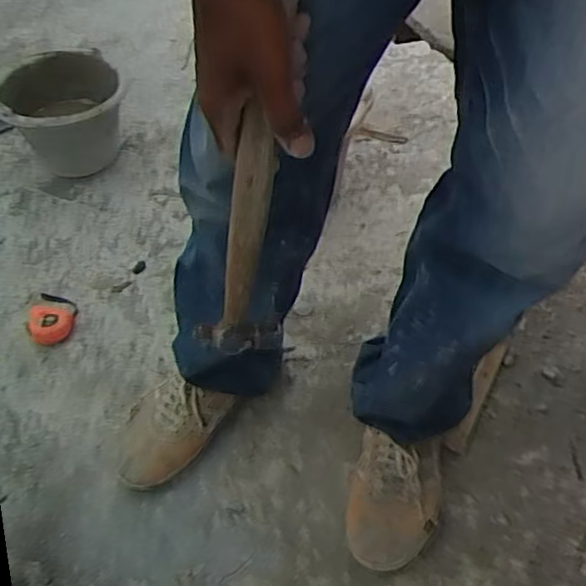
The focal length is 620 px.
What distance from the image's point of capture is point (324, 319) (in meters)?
0.977

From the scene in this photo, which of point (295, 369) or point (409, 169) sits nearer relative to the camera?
point (295, 369)

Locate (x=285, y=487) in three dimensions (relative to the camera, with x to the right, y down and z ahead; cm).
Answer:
(-0.9, 24.0, 76.5)

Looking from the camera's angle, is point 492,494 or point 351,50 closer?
point 351,50

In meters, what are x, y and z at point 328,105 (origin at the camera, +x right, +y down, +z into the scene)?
(0.030, -0.160, 0.530)

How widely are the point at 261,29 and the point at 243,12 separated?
16mm

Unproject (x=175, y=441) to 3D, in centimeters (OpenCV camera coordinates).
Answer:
(-14.4, 18.1, 75.8)

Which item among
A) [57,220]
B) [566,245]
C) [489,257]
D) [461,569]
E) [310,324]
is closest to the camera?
[566,245]

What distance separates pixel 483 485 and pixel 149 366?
1.551 feet

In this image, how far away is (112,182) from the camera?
46.09 inches

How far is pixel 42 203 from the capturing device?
109.8cm

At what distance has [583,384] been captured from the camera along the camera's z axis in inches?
34.78

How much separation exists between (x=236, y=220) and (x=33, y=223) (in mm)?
669

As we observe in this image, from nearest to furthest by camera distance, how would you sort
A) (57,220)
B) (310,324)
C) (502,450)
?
(502,450)
(310,324)
(57,220)

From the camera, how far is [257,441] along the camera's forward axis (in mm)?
810

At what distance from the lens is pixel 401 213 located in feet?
3.767

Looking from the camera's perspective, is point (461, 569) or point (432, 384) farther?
point (461, 569)

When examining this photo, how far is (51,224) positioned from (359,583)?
0.751m

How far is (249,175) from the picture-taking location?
489mm

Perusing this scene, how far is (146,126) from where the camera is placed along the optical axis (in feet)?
4.576

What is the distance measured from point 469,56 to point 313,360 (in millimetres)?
523

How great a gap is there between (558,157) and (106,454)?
2.007 feet

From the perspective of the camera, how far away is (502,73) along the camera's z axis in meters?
0.441
